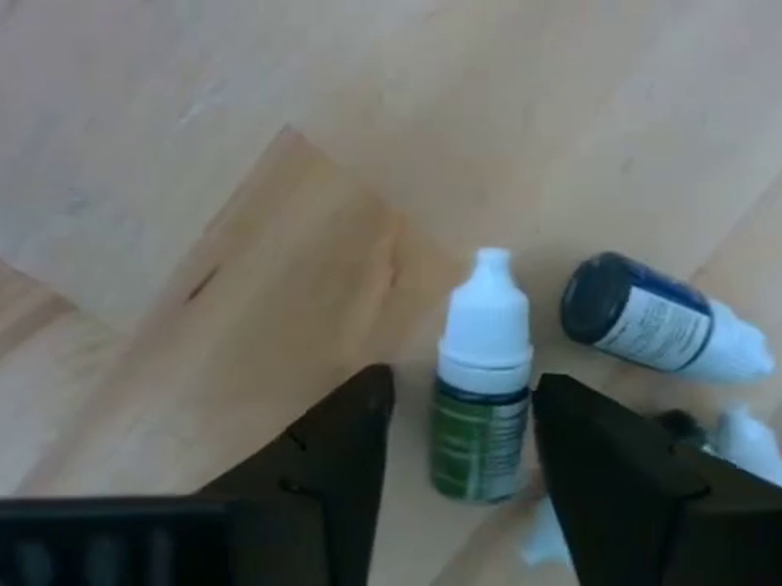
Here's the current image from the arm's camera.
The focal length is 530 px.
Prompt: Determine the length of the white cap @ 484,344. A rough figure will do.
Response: ~26 mm.

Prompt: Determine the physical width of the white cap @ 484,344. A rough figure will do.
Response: ~14 mm.

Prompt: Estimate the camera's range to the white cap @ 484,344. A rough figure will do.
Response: ~91 mm.

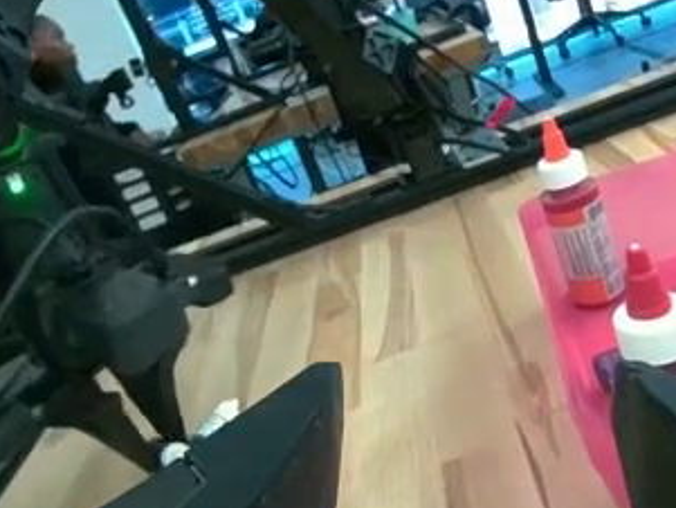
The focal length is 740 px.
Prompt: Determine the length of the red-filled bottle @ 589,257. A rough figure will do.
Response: ~119 mm.

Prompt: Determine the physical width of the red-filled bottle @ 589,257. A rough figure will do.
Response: ~34 mm.

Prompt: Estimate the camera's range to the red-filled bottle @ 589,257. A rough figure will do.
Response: ~440 mm.

